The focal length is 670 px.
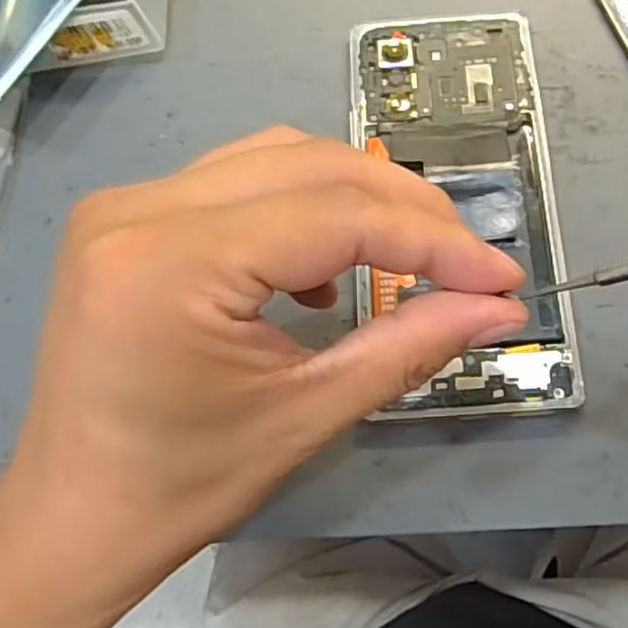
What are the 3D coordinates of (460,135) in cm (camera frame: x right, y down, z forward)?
(5.5, -6.6, 23.6)

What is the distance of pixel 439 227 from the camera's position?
136mm

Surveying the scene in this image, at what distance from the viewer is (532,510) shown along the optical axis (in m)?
0.205

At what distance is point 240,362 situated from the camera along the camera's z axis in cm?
13.0

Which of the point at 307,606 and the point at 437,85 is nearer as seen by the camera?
the point at 437,85

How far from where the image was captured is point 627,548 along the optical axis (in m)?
0.486

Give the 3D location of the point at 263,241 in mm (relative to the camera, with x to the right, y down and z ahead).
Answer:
(-8, -14, 124)

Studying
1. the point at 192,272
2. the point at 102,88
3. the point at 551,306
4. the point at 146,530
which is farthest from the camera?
the point at 102,88

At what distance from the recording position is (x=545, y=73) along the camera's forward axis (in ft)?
0.813

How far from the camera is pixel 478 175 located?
8.82 inches

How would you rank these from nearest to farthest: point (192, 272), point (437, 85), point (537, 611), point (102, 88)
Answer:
1. point (192, 272)
2. point (437, 85)
3. point (102, 88)
4. point (537, 611)

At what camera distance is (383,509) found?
0.213 m

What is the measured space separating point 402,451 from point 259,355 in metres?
0.100

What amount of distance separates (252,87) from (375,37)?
5.4 centimetres

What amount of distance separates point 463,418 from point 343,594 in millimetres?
300

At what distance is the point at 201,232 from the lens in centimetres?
12.4

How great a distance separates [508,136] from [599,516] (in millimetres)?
133

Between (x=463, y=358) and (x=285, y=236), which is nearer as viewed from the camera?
(x=285, y=236)

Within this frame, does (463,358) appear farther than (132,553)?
Yes

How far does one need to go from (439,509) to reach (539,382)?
5.1 centimetres

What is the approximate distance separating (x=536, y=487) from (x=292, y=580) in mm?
300

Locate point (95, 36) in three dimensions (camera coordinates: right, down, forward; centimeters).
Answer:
(-8.3, -10.9, 26.9)

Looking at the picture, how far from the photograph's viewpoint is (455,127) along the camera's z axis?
239 mm
